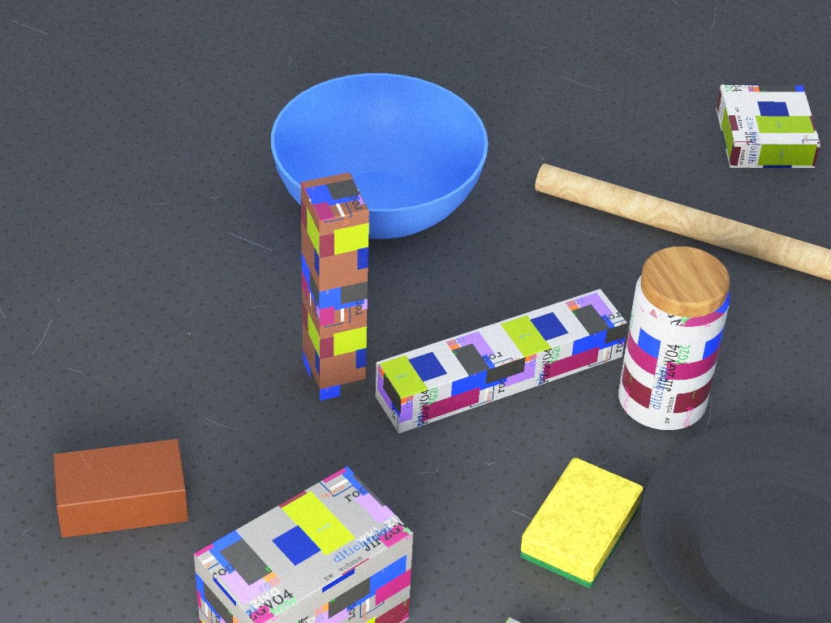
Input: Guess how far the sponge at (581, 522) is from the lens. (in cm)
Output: approximately 131 centimetres
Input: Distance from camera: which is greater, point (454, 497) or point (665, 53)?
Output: point (665, 53)
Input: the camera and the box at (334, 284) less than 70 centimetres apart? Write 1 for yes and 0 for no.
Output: 0
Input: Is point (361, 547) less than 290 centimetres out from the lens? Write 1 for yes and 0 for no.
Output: 1
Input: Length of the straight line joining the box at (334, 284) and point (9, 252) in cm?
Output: approximately 34 centimetres
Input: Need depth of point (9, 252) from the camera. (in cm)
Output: approximately 153 centimetres
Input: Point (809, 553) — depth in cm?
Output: approximately 133 centimetres
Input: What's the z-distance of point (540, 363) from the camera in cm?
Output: approximately 143 centimetres
